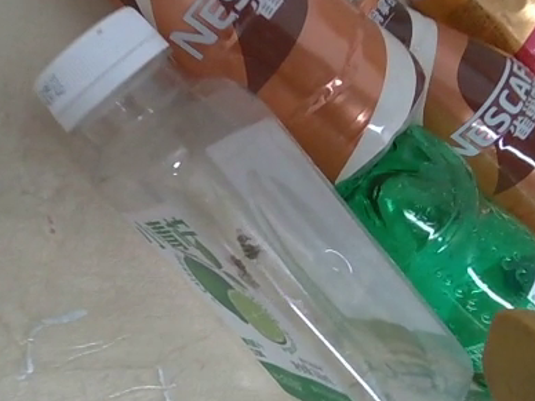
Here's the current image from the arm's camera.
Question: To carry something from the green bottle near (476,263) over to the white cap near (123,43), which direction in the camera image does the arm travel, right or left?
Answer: left

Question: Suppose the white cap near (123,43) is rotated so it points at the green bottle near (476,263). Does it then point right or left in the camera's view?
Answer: right

